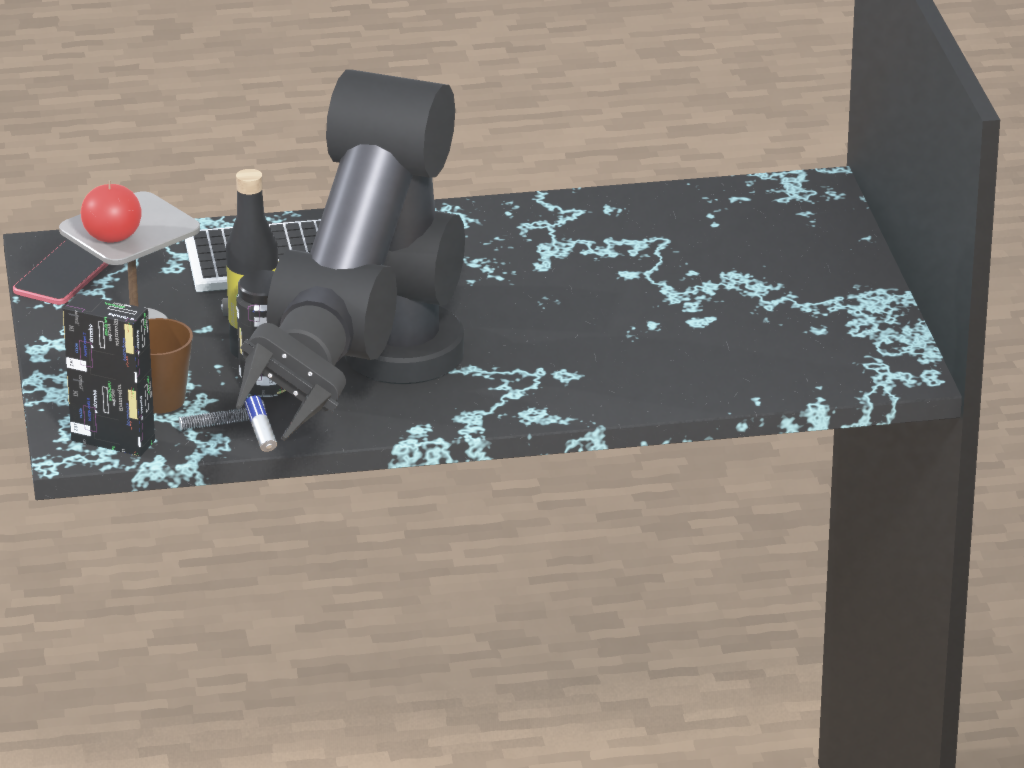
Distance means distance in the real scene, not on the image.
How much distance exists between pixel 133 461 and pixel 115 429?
0.136ft

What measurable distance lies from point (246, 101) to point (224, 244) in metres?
2.41

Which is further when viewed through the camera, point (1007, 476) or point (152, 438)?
point (1007, 476)

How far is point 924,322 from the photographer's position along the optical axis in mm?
4954

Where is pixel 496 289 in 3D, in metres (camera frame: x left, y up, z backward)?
(0.019, 0.113, -5.020)

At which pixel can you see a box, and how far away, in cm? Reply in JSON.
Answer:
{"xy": [109, 374], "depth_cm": 466.0}

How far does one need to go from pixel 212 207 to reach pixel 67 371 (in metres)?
2.47

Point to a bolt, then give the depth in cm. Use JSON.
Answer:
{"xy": [214, 418], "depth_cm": 473.5}

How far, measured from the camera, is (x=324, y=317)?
458.6 cm

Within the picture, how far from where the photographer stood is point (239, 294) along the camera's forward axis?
475.6 centimetres

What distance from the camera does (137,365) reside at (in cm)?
464.3

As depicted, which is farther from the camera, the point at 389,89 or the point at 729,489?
the point at 729,489

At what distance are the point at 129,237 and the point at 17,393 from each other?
1.82m

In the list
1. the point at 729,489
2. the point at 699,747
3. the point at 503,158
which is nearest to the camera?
the point at 699,747

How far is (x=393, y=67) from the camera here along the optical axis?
7.58 meters

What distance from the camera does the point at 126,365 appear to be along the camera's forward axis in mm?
4644

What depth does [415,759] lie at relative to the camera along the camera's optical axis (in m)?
5.80

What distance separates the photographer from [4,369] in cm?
668.4

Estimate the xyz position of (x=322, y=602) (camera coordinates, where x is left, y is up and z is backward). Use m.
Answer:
(0.278, -0.320, -6.126)
